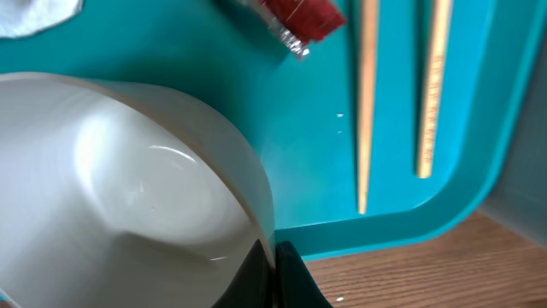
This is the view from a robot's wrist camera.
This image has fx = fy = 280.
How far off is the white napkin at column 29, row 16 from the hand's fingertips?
Distance from the fingertips to the white napkin: 0.127 metres.
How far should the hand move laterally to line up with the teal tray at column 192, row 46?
The arm's lateral step to align the jaws with the teal tray at column 192, row 46 is 0.036 metres to the left.
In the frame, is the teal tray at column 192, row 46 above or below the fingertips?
The teal tray at column 192, row 46 appears above the fingertips in the frame.
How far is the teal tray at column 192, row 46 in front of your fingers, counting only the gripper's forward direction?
Only counting the approach direction, the teal tray at column 192, row 46 is forward of the fingertip plane by 0.063 metres.
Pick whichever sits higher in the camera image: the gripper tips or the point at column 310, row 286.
In the camera image, the gripper tips appear higher than the point at column 310, row 286.
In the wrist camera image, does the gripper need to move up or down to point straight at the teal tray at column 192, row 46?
In the gripper's camera frame, the direction toward the teal tray at column 192, row 46 is up.
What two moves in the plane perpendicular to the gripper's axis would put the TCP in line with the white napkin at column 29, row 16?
In the gripper frame, pointing the fingers straight at the white napkin at column 29, row 16 calls for a shift of 0.092 metres to the left and 0.073 metres up.
